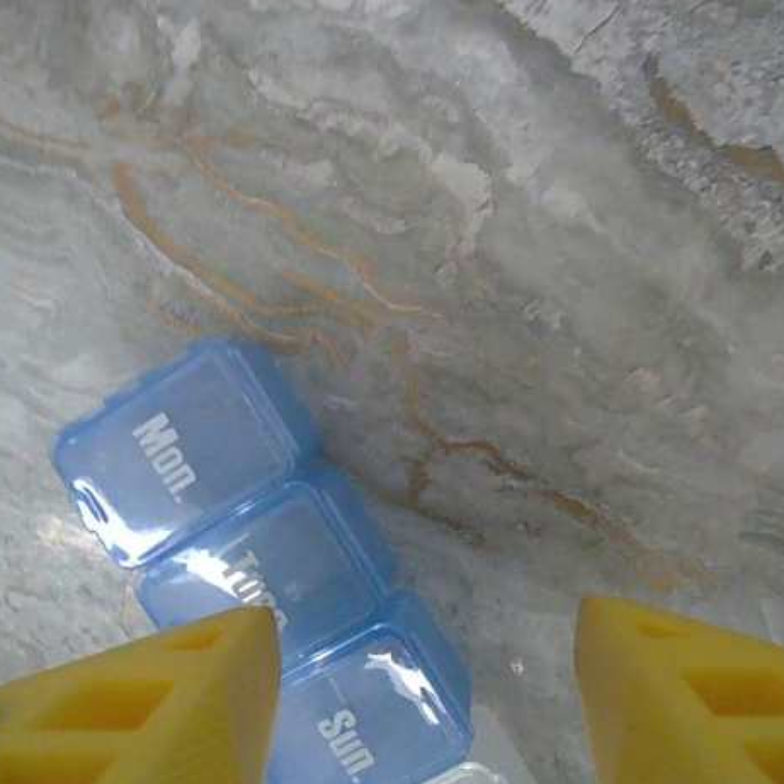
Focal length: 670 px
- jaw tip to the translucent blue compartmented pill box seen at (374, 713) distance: 0.031 m
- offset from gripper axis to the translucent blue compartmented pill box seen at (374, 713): 0.009 m to the left; 0.028 m down
